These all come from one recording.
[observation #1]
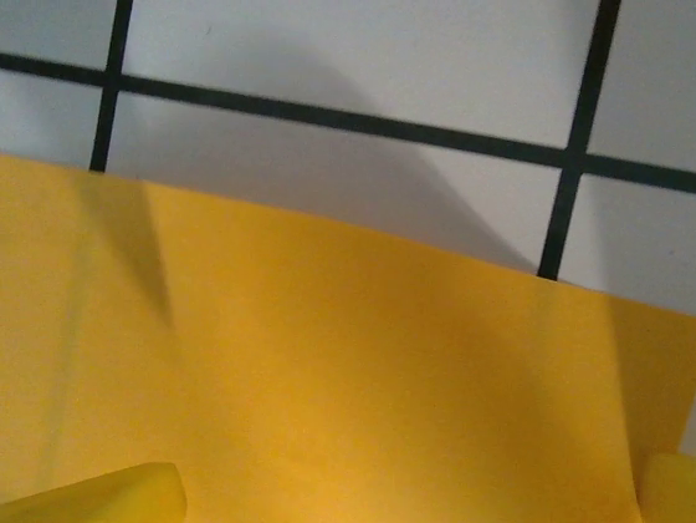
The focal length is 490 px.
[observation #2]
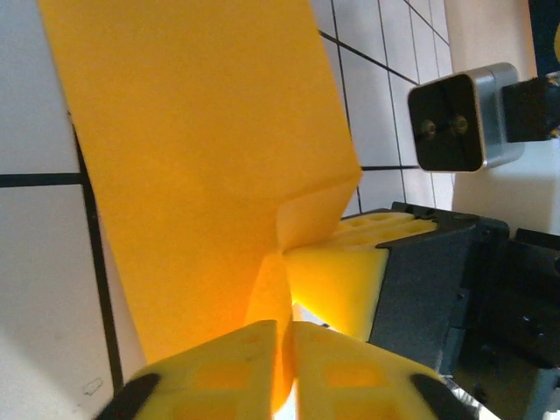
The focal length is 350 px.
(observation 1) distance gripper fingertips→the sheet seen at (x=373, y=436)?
1.3 centimeters.
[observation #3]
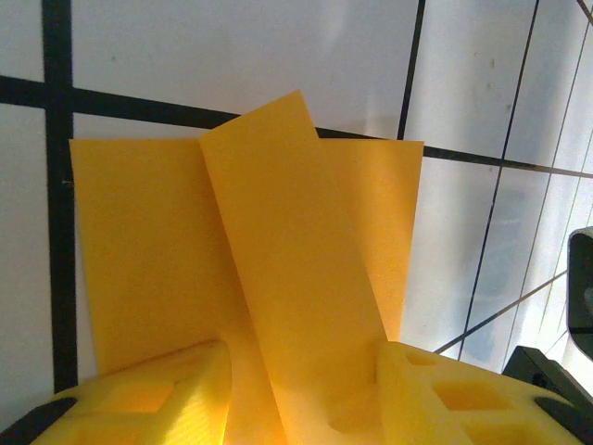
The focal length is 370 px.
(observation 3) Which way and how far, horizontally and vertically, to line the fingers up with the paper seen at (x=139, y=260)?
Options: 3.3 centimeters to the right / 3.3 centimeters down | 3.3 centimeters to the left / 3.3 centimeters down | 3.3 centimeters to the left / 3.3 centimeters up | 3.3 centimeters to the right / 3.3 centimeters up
3.3 centimeters to the left / 3.3 centimeters up
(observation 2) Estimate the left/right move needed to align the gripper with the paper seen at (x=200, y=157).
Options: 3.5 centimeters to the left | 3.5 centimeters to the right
3.5 centimeters to the left
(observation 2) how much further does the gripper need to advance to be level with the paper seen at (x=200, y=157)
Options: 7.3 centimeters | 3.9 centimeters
7.3 centimeters
